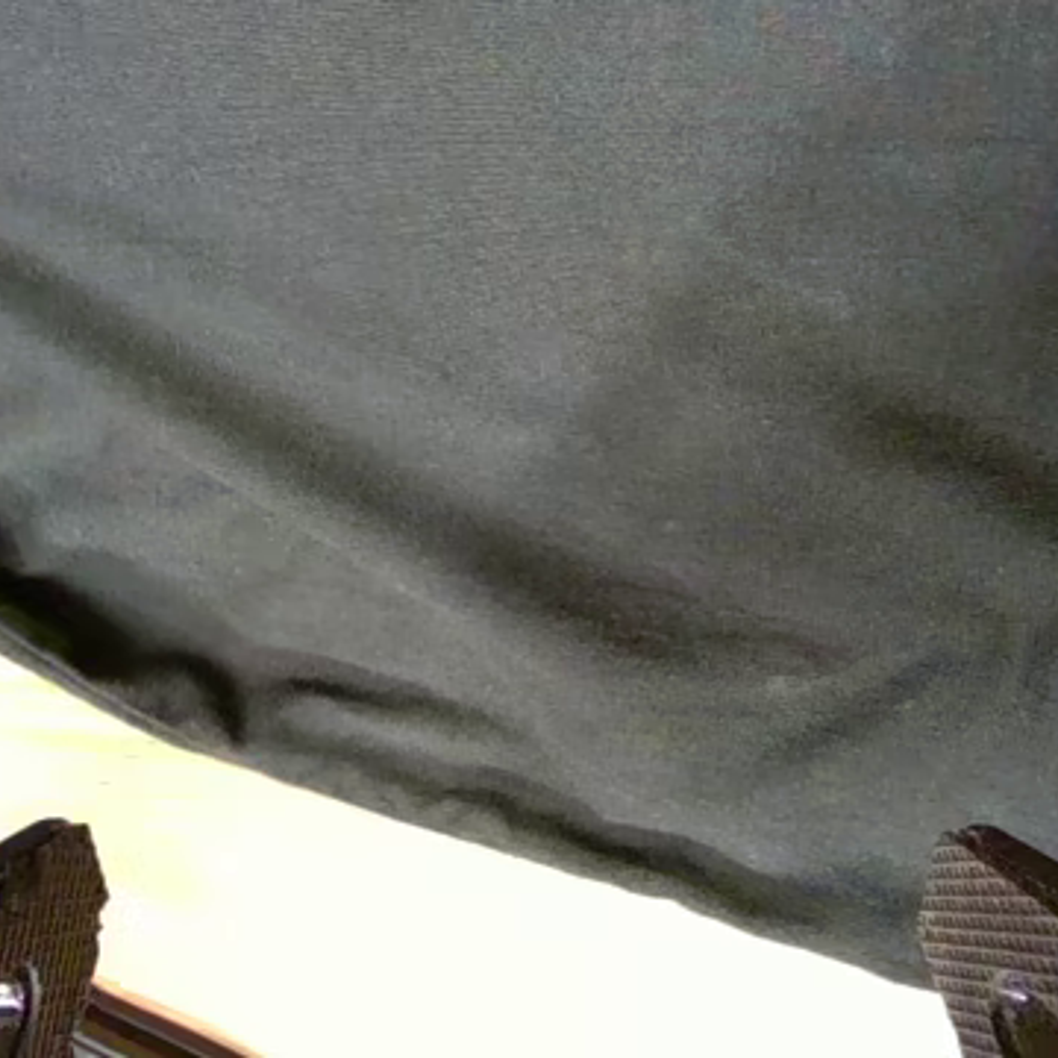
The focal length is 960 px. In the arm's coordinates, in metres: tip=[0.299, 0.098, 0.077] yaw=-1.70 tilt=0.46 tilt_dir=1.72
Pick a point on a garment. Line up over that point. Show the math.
Garment: at (686, 436)
Where the gripper would land: (734, 489)
Gap right in the picture ≈ -0.009 m
Gap up in the picture ≈ 0.009 m
Picture right, in the arm's axes = (cos(yaw), sin(yaw)) = (cos(-1.70), sin(-1.70)) = (-0.129, -0.992)
Picture up, in the arm's axes = (-sin(yaw), cos(yaw)) = (0.992, -0.129)
Move = gap right · picture right + gap up · picture up = -0.009 · (-0.129, -0.992) + 0.009 · (0.992, -0.129) = (0.010, 0.008) m
New position = tip + move = (0.299, 0.098) + (0.010, 0.008) = (0.309, 0.106) m
Distance to move = √(0.010² + 0.008²) = 0.013 m
Lined up already (within 0.02 m)? 0.013 < 0.02, so yes
